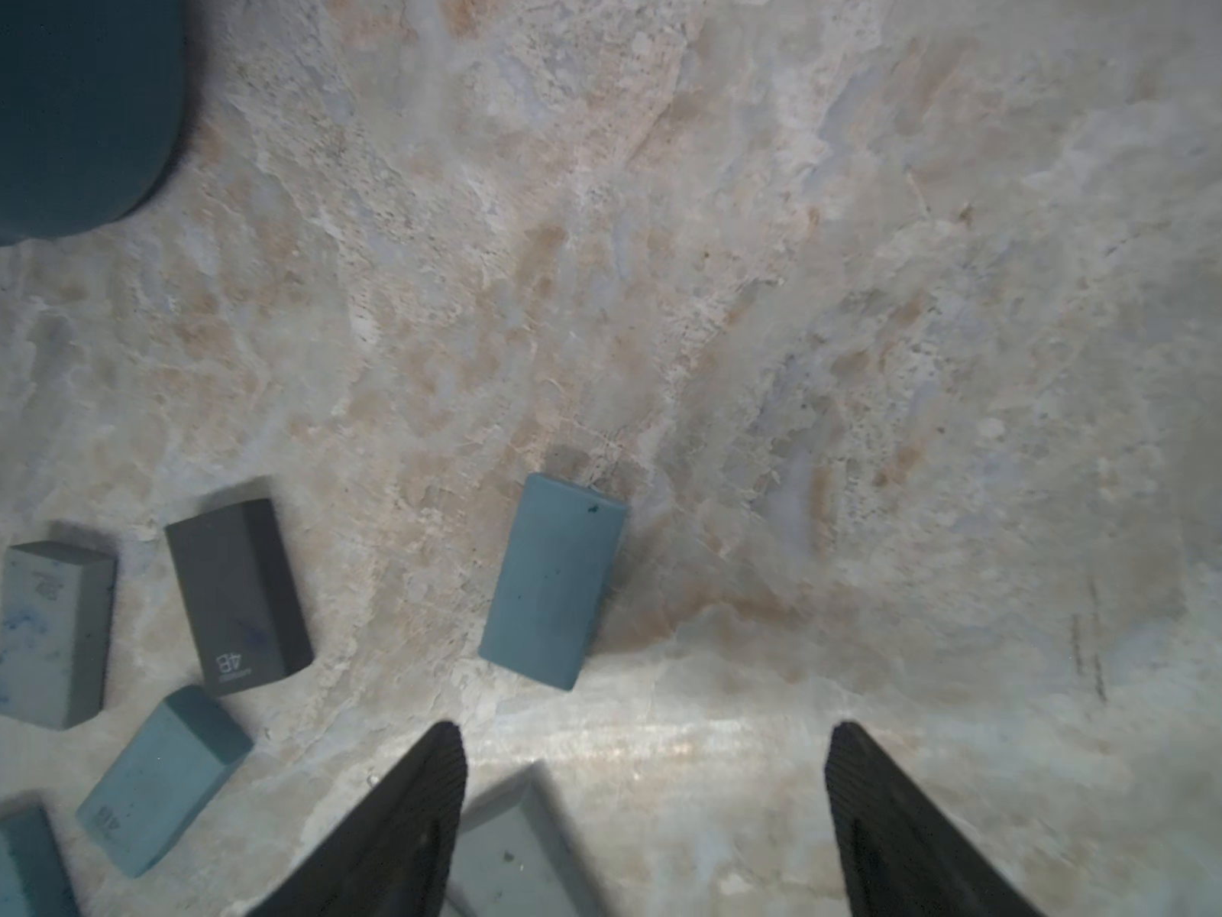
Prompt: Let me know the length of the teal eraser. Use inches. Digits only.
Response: 1.8

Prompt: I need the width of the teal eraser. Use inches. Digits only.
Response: 1.0

